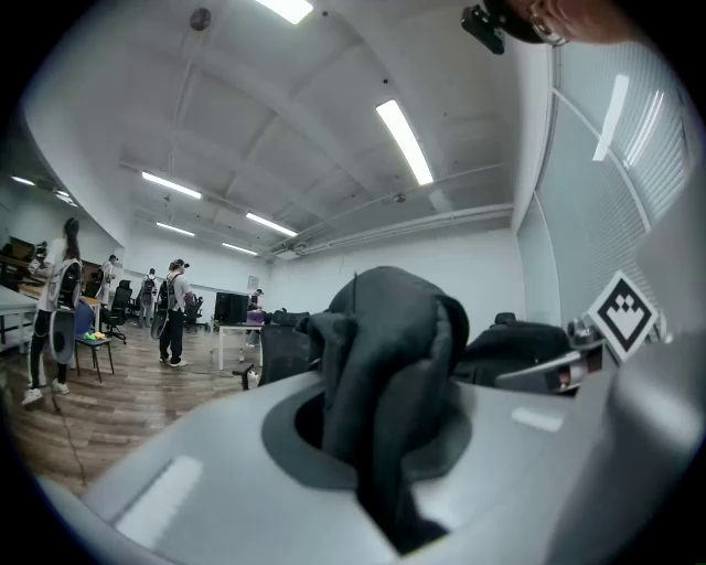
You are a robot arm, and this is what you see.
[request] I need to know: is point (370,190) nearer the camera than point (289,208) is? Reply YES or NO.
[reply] YES
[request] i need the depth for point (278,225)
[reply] About 3.55 m.
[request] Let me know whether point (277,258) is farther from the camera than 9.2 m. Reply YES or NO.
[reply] NO
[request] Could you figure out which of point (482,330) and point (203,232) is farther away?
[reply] Point (203,232) is the more distant one.
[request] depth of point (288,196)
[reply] Estimated at 3.56 m.
